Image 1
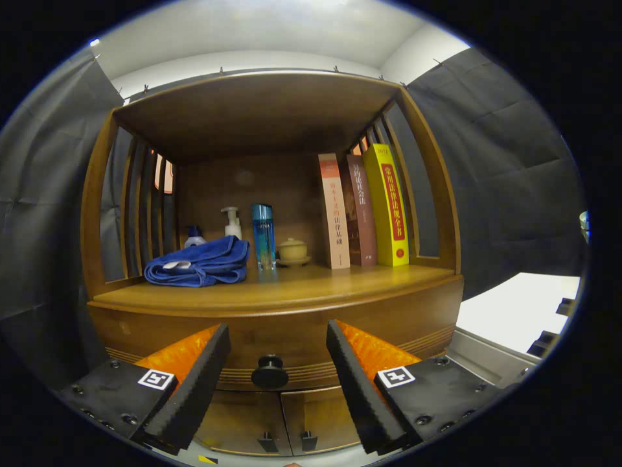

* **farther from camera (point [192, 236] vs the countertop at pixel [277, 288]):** Point [192, 236].
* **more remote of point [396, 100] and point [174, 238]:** Point [174, 238].
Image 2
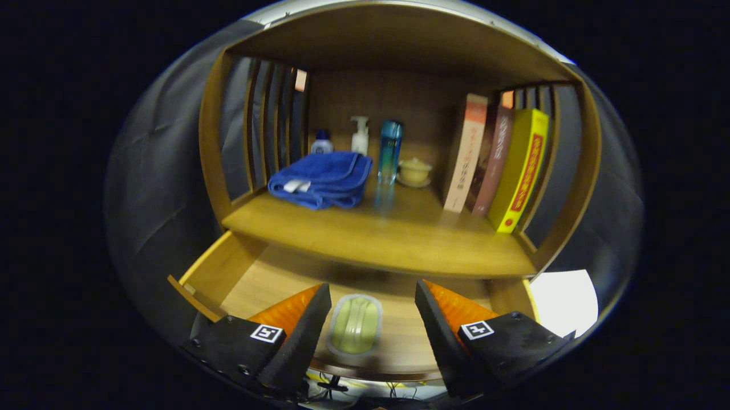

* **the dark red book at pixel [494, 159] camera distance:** 290 millimeters.
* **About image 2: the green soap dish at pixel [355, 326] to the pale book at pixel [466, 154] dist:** 382 millimeters.
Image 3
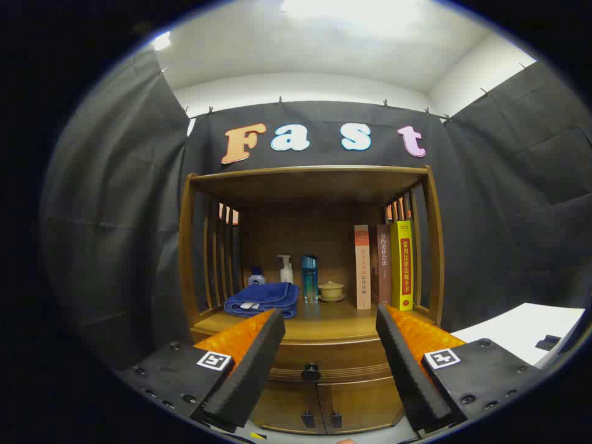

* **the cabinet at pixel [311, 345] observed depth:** 322 millimeters.
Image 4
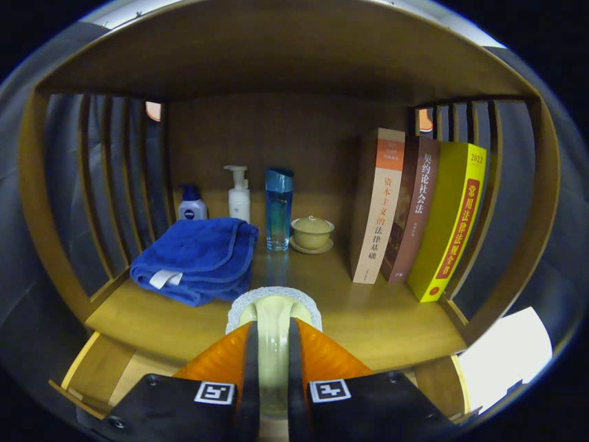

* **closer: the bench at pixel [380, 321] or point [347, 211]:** The bench at pixel [380, 321].
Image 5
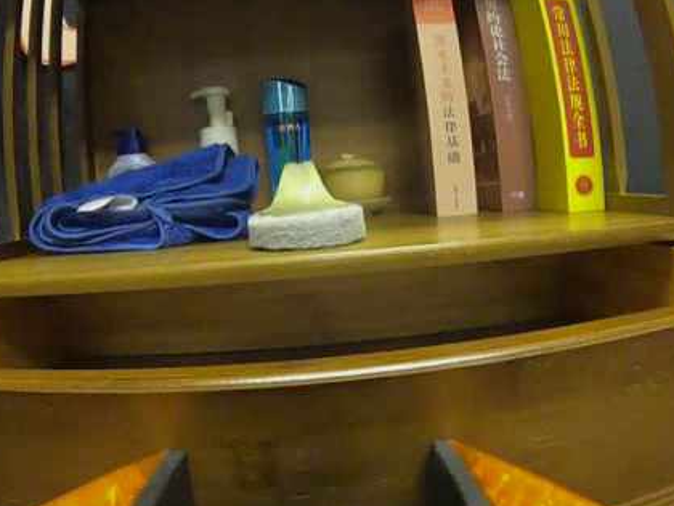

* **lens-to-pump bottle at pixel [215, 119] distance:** 603 millimeters.
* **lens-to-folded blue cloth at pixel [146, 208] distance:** 388 millimeters.
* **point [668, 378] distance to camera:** 159 millimeters.
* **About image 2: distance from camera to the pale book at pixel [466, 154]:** 298 millimeters.
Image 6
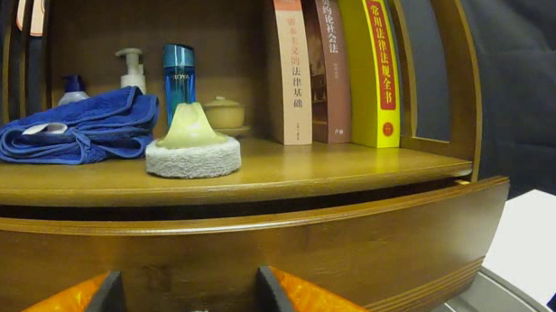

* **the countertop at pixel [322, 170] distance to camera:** 243 millimeters.
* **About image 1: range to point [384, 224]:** 401 millimeters.
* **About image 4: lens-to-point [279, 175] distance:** 398 millimeters.
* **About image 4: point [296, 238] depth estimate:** 445 millimeters.
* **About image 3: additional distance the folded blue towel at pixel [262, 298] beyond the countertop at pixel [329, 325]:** 95 millimeters.
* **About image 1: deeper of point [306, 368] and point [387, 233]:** Point [387, 233].
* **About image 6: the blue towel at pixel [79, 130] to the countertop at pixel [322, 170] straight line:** 237 millimeters.
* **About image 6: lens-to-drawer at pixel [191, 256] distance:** 138 millimeters.
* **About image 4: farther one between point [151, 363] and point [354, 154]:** Point [354, 154].
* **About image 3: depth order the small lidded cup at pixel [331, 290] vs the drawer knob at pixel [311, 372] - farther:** The small lidded cup.
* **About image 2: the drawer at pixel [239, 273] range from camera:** 285 millimeters.
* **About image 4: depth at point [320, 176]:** 467 millimeters.
